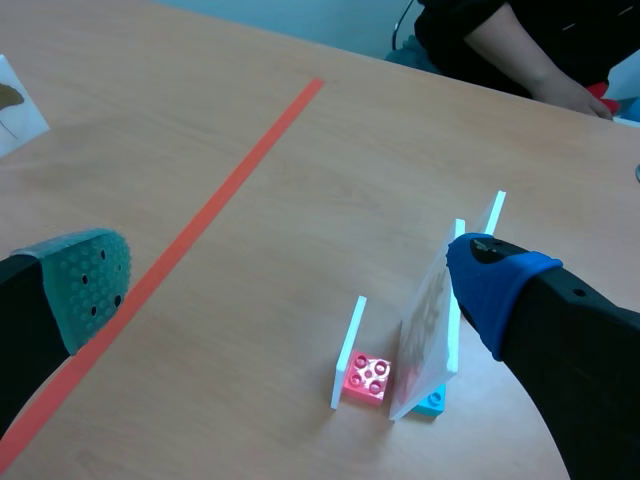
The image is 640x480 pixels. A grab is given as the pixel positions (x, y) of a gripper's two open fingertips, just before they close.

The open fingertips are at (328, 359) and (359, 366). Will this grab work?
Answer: Yes

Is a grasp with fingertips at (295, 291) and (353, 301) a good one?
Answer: No

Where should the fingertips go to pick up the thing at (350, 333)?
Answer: [[330, 341], [367, 353]]

